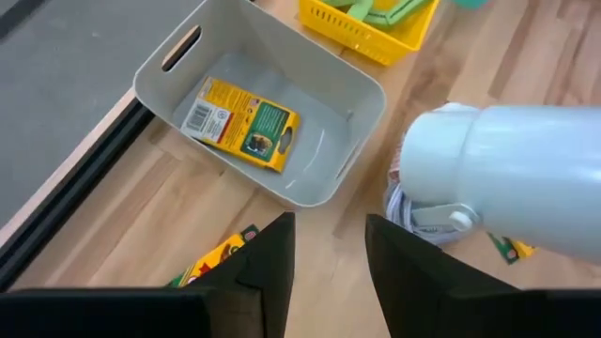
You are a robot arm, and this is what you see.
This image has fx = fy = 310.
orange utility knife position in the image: can't see any orange utility knife
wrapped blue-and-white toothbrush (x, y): not in view
